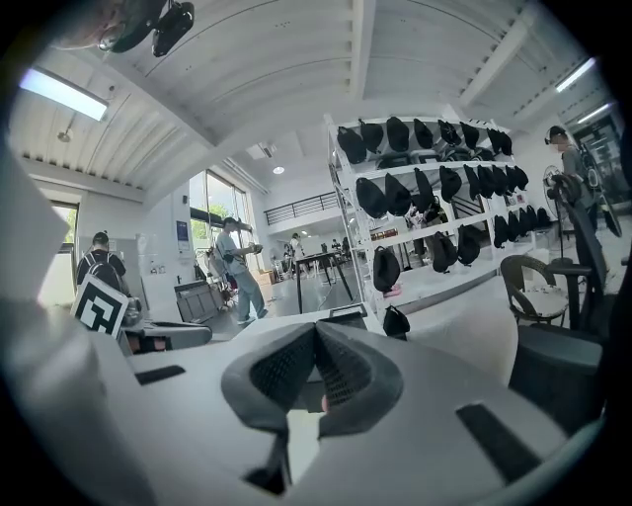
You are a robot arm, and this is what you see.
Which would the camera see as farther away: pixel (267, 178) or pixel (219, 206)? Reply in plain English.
Between pixel (219, 206) and pixel (267, 178), the one that lies farther from the camera is pixel (267, 178).
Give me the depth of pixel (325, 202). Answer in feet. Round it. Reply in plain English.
In camera coordinates, pixel (325, 202) has a depth of 19 feet.
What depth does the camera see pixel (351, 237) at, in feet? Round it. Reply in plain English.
Pixel (351, 237) is at a depth of 5 feet.
